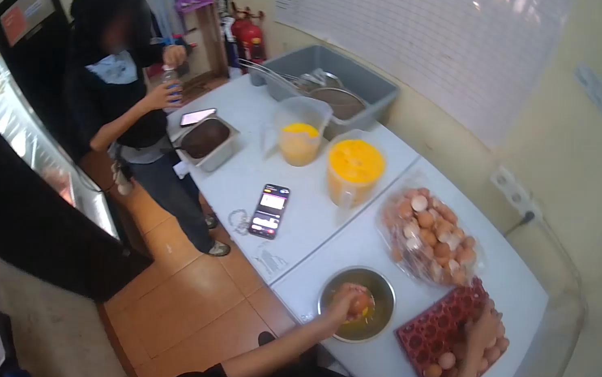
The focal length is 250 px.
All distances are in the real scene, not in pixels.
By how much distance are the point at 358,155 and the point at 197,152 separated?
51.1 cm

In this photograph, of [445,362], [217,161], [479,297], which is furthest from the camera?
[217,161]

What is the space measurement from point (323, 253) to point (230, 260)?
1.009 m

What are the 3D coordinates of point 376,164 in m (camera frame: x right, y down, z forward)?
(0.194, -0.061, 0.615)

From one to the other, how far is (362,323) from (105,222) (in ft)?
4.943

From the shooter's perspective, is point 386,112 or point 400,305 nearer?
point 400,305

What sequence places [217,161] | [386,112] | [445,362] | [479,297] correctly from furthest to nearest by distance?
[386,112] → [217,161] → [479,297] → [445,362]

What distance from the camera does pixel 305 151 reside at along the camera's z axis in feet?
2.465

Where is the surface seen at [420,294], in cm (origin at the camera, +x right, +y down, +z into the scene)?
(32.1, 28.3, 56.8)

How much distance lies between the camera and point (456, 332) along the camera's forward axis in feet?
1.491

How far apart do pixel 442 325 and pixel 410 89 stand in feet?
2.478

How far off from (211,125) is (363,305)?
708 mm

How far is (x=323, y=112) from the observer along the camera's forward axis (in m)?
0.690

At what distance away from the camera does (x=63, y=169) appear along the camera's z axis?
917 mm

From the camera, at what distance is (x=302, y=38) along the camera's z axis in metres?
1.014

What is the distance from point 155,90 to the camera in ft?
2.149

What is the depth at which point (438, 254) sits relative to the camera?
543 mm

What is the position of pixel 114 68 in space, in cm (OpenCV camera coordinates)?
(-61.0, -39.3, 57.9)

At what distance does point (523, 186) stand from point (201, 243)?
5.137 ft

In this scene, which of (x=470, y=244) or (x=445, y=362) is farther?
(x=470, y=244)

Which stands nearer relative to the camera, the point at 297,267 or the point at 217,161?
the point at 297,267

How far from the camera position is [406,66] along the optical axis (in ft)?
2.412

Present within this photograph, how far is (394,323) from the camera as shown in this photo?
0.538m
